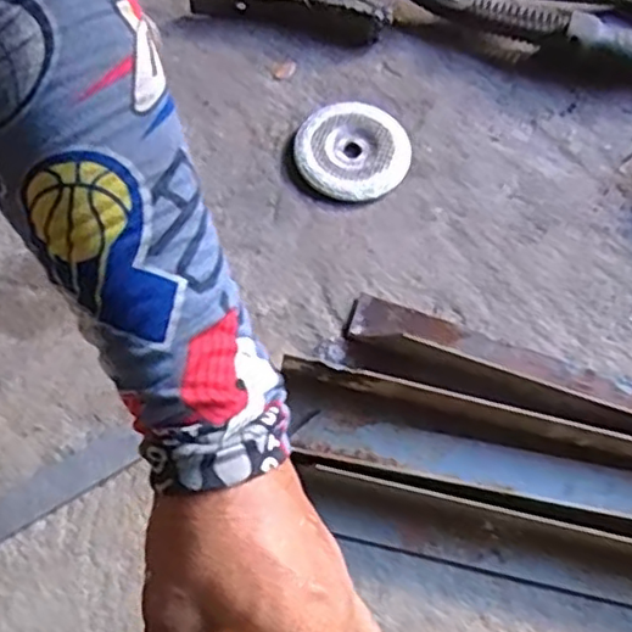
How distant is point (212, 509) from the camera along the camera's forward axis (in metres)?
0.264

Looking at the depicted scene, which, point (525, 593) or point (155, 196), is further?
point (525, 593)

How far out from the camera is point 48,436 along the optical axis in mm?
513

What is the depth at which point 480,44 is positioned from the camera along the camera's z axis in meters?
0.662

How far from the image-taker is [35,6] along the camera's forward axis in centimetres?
23.5

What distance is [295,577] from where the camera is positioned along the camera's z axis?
0.886 feet

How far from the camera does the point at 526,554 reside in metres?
0.505

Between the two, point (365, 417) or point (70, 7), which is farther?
point (365, 417)

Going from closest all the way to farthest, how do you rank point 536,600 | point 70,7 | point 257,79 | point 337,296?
1. point 70,7
2. point 536,600
3. point 337,296
4. point 257,79

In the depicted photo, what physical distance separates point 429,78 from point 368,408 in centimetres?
30.0

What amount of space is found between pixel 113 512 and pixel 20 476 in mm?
70

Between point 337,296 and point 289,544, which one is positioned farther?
point 337,296

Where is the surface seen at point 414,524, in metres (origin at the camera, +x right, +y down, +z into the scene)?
(0.067, 0.143, 0.506)

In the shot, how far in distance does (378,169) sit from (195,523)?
40.2 centimetres

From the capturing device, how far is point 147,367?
0.861ft

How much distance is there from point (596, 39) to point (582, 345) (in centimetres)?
26.5

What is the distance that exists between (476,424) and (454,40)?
1.130 feet

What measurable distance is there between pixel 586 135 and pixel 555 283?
141 millimetres

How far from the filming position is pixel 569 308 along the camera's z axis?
582 millimetres

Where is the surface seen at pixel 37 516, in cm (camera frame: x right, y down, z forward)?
(-19.0, 13.7, 49.3)

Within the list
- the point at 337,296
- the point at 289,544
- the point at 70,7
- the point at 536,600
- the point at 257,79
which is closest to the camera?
the point at 70,7

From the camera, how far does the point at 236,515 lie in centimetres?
26.6

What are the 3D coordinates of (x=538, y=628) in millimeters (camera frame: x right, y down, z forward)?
(148, 209, 491)
